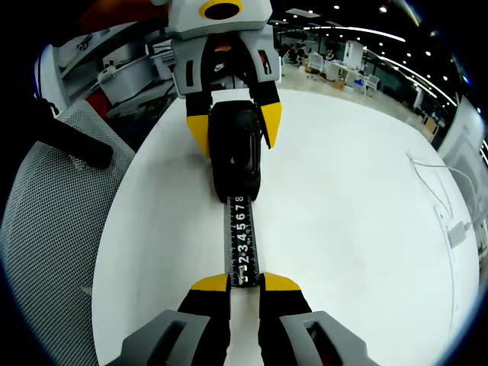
Could you tell me the width of the numbered blade @ (241, 239)?
(a) 2.4 centimeters
(b) 3.5 centimeters
-> a
Work out how far the numbered blade @ (241, 239) is from the camera's viewpoint.
(a) 9.6 centimeters
(b) 6.8 centimeters
(c) 18.9 centimeters
(d) 13.5 centimeters
-> d
